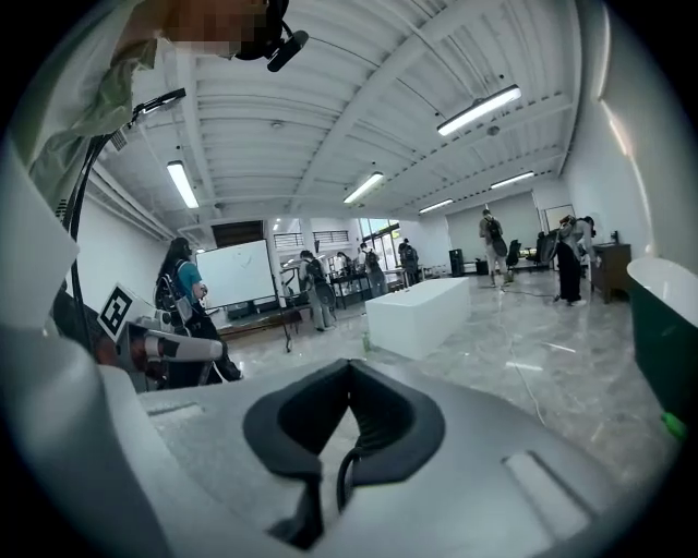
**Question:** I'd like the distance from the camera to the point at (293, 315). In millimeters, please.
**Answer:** 3861 millimeters

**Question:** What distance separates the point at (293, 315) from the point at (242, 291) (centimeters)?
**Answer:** 176.1 centimeters

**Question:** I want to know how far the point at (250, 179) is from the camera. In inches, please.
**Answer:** 95.0 inches

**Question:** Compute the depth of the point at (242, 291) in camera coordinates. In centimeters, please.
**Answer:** 227.9 centimeters

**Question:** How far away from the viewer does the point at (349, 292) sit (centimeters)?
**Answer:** 460.2 centimeters

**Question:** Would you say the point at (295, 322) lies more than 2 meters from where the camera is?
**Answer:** yes

